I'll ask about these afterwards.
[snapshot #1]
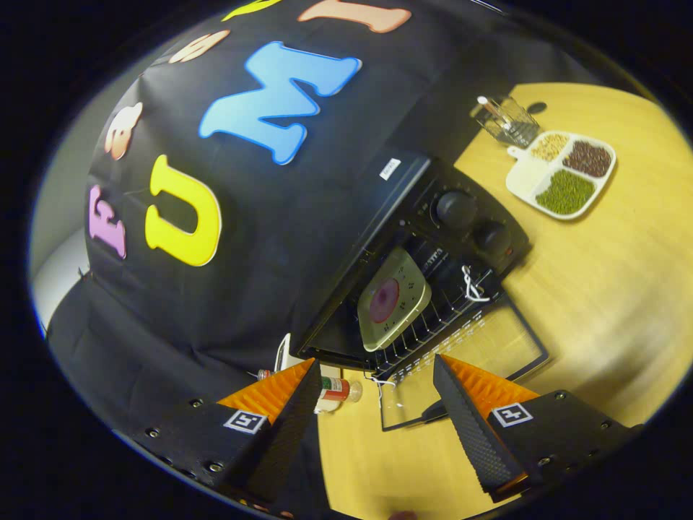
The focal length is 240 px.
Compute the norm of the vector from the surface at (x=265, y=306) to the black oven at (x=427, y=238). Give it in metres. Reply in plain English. The distance from the surface at (x=265, y=306) to the black oven at (x=427, y=238) is 0.661 m.
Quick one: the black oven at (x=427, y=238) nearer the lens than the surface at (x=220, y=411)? no
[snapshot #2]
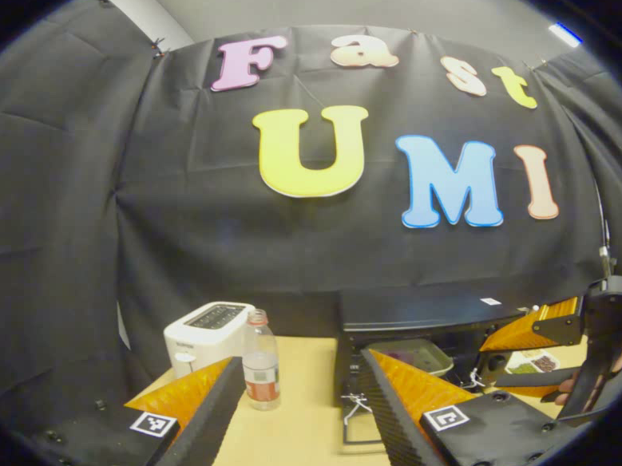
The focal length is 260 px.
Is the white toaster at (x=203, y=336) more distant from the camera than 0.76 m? no
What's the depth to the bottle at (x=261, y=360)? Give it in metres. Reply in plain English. The z-distance from the camera to the bottle at (x=261, y=360) is 0.345 m.
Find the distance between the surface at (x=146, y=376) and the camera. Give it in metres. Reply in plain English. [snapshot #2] The distance from the camera to the surface at (x=146, y=376) is 0.705 m.
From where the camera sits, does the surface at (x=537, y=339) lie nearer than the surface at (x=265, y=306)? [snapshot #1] yes
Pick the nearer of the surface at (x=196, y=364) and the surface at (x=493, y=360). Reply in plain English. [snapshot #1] Measured from the camera, the closer of the surface at (x=196, y=364) and the surface at (x=493, y=360) is the surface at (x=493, y=360).
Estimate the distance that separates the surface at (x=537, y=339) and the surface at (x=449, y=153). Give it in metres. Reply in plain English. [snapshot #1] The direct distance between the surface at (x=537, y=339) and the surface at (x=449, y=153) works out to 0.490 m.
